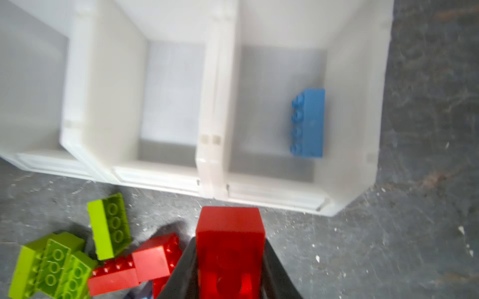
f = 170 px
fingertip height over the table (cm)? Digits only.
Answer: 11
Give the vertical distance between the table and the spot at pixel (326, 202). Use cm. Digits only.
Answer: 4
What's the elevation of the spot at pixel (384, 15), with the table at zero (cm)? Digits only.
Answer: 8
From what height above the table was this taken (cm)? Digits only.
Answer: 21
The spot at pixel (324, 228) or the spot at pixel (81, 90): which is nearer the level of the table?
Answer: spot at pixel (324, 228)
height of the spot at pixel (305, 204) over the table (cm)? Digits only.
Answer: 4
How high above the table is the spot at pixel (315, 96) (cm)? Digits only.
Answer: 3
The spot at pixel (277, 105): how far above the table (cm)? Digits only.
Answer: 0
